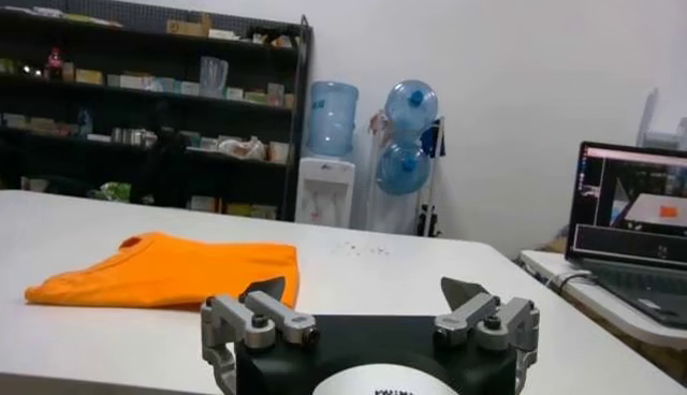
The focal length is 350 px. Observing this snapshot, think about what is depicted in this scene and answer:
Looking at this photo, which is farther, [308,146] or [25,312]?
[308,146]

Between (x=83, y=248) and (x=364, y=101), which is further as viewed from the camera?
(x=364, y=101)

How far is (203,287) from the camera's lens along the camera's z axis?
1.392 ft

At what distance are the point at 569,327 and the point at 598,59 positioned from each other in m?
2.340

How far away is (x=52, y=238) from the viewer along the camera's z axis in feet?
1.881

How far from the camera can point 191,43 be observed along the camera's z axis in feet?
6.374

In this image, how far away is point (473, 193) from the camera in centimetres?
228.1

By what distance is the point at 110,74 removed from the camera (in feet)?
6.700

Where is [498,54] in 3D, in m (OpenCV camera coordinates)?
(0.926, -0.885, 2.139)

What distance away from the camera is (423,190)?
222.4 centimetres

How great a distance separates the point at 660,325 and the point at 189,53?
2357 millimetres

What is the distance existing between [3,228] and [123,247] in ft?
0.810

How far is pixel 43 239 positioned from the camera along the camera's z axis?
1.850 feet

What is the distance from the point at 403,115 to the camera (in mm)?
1762

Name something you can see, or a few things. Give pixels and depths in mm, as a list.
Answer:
- orange T-shirt (172, 272): 449 mm
- laptop (628, 225): 702 mm

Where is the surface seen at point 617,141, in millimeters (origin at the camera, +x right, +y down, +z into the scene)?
(1730, -369, 2229)

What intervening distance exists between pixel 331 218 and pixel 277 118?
728 mm

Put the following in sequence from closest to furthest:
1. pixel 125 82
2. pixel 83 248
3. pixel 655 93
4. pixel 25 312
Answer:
pixel 25 312, pixel 83 248, pixel 125 82, pixel 655 93
